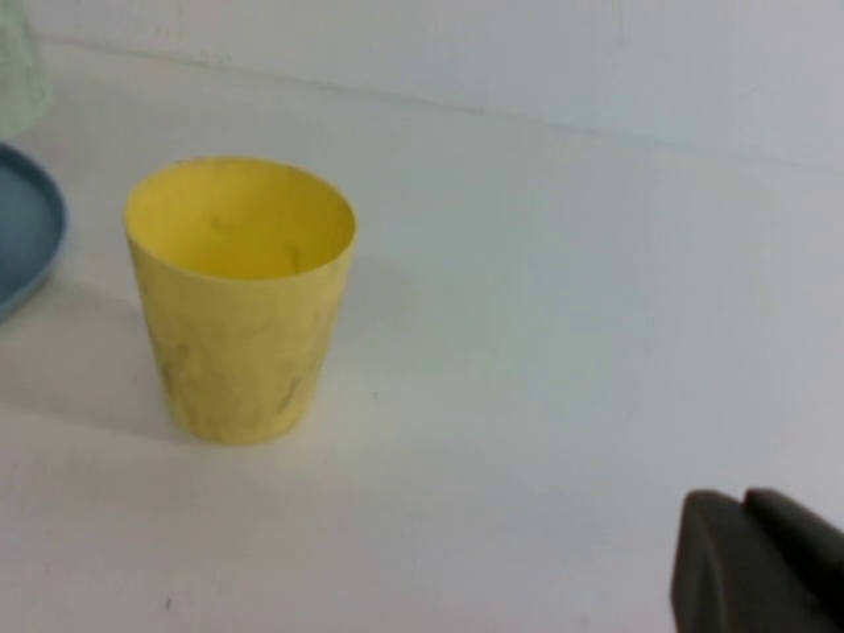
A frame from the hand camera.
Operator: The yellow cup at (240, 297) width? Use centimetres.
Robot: roughly 7.0 centimetres
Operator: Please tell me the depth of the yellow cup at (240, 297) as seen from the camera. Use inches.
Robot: Close to 9.7 inches.
